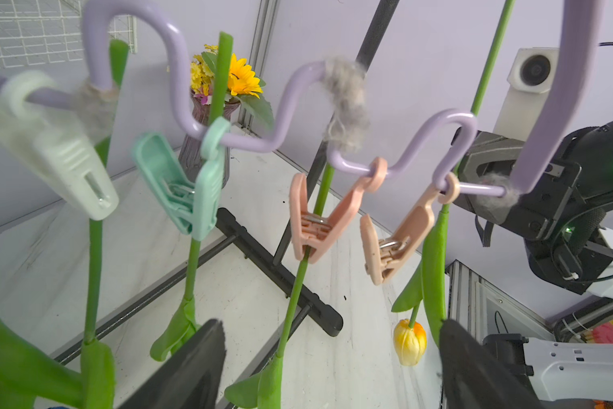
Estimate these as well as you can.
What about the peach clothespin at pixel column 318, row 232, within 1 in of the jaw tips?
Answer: nope
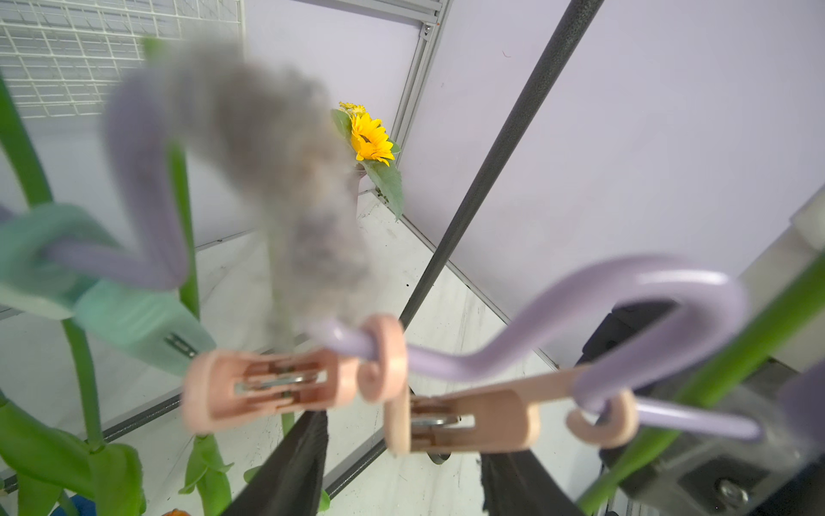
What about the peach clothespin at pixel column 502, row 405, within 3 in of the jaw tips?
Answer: yep
